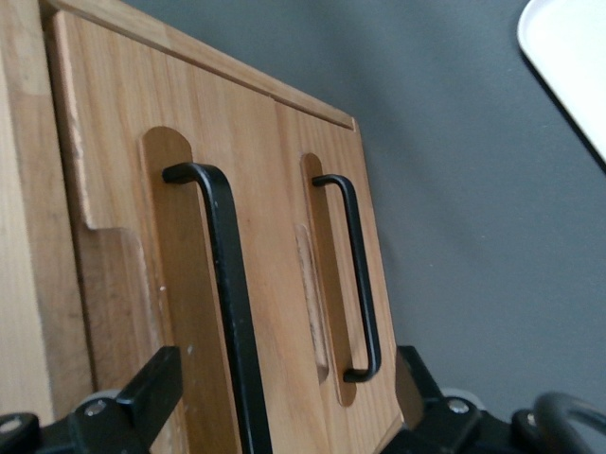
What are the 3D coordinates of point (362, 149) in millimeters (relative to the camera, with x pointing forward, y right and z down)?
(413, 62, -88)

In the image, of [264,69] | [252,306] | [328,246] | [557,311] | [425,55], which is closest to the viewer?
[252,306]

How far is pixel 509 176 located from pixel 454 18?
0.548ft

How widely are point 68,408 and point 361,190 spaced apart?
318mm

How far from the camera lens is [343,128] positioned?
0.384 metres

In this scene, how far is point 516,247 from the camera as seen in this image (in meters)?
0.344

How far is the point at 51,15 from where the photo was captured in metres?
0.154

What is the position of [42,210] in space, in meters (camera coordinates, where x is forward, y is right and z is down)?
(0.137, -0.101, -0.007)

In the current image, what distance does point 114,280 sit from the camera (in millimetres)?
153

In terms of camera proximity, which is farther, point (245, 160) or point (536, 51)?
point (536, 51)

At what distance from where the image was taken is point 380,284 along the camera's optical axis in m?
0.394

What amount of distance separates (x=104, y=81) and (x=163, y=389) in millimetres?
137

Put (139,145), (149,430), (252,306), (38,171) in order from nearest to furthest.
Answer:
(149,430) → (38,171) → (139,145) → (252,306)

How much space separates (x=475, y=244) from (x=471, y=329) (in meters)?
0.087

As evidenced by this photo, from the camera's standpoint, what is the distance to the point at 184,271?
0.182 meters

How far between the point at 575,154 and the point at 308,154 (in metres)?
0.234

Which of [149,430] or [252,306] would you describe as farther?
[252,306]

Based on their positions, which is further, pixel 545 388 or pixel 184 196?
pixel 545 388

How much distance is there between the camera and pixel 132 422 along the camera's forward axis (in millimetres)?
104

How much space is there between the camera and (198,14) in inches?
21.08

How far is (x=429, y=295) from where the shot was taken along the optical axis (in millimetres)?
388

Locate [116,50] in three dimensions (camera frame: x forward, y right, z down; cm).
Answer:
(17.4, -9.1, -8.5)

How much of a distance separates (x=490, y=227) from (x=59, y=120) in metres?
0.351
